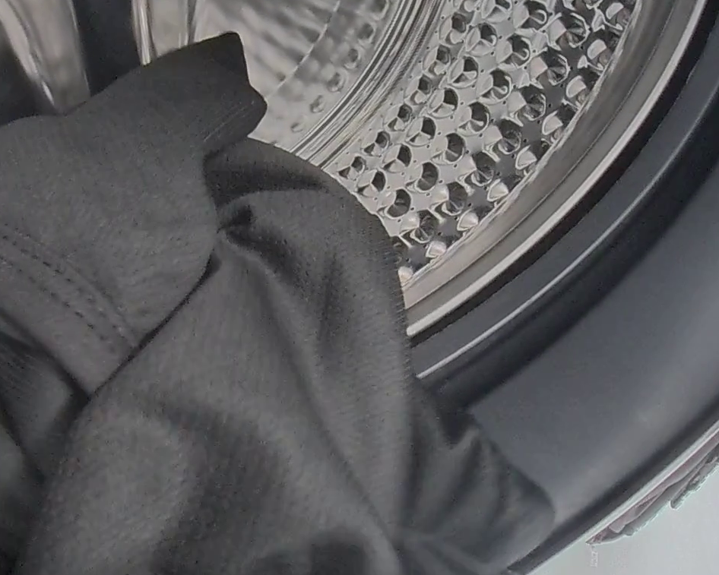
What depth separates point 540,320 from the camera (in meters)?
0.120

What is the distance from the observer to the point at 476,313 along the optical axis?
0.425ft

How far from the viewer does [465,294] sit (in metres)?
0.135

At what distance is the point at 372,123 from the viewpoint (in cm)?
32.2

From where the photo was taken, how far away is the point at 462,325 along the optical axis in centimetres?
12.9

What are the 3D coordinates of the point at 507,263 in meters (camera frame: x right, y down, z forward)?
(0.049, -0.008, 0.134)

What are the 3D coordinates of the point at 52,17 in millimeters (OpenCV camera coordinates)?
(-148, -151, 147)

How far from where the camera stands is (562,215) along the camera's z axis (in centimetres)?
12.9

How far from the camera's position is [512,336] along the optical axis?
0.121 m

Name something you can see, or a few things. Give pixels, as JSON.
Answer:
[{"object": "garment", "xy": [205, 437]}]

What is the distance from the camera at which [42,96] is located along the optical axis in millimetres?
174
